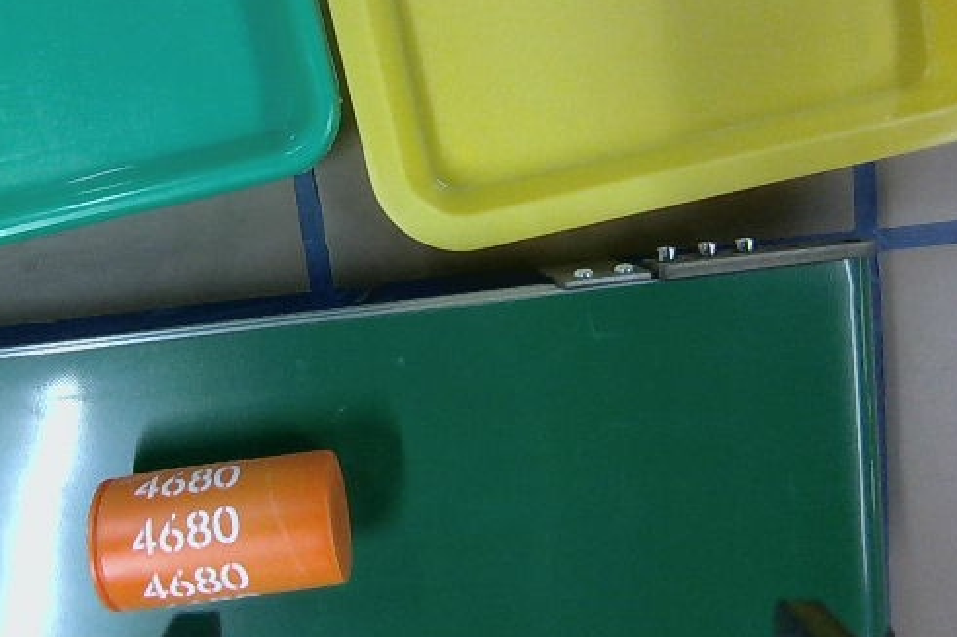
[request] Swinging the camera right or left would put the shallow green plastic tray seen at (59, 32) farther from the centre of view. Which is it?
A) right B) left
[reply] A)
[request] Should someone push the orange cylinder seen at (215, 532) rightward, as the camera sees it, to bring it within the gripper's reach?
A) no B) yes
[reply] B)
